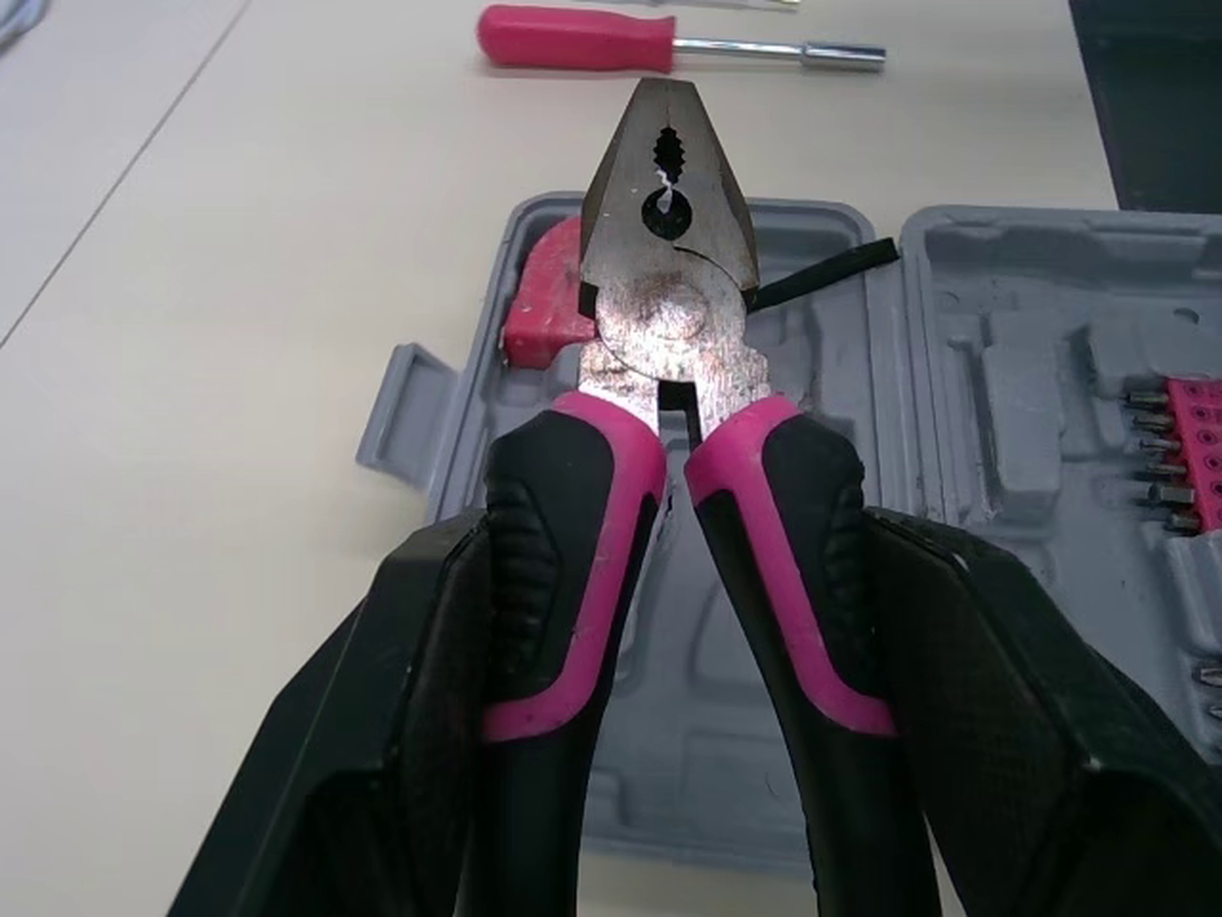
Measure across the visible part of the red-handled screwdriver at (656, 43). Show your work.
Physical span ≈ 17.5 cm
Edges: (477, 33), (885, 57)
Apparent span = sqrt((885 - 477)^2 + (57 - 33)^2) = 409 px
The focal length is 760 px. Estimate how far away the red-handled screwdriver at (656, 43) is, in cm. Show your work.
Depth = focal length * physical span / apparent span = 760 * 17.5 / 409 = 32.5 cm
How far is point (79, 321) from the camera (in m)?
0.278
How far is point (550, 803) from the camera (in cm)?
7.5
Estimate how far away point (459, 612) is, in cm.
7.2
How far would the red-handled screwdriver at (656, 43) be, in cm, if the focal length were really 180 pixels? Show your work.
Depth = focal length * physical span / apparent span = 180 * 17.5 / 409 = 7.7 cm
